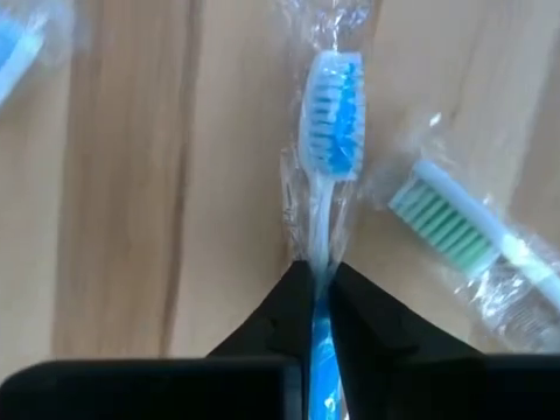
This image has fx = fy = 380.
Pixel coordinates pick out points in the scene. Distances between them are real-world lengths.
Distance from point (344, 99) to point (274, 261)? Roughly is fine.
42 mm.
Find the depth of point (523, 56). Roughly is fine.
76 mm.
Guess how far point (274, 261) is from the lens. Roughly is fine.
94 mm.
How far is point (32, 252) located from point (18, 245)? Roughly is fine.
4 mm.
